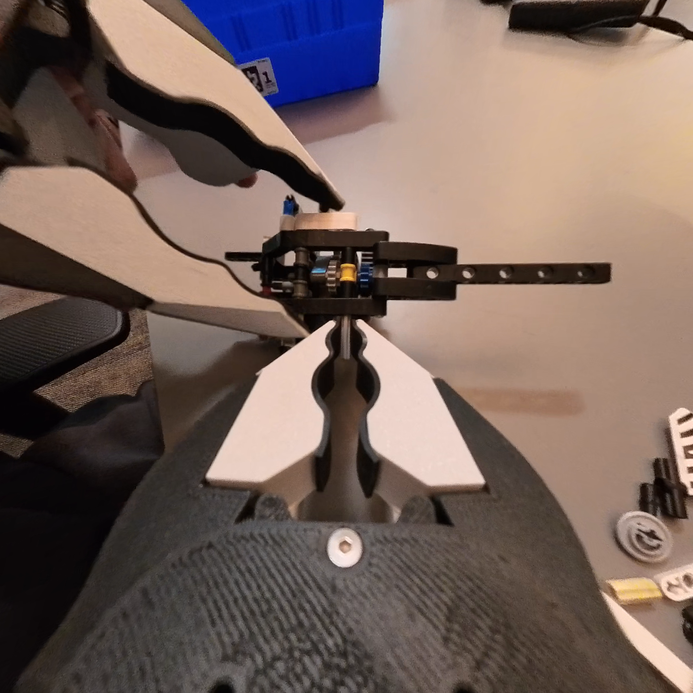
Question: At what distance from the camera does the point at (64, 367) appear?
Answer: 0.265m

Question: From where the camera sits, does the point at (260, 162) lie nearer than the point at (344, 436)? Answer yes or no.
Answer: Yes

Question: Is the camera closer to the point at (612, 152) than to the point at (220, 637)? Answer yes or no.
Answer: No

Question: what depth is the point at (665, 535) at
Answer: 0.121m

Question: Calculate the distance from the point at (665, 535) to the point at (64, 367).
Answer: 0.420m

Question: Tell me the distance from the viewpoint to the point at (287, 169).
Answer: 0.126m

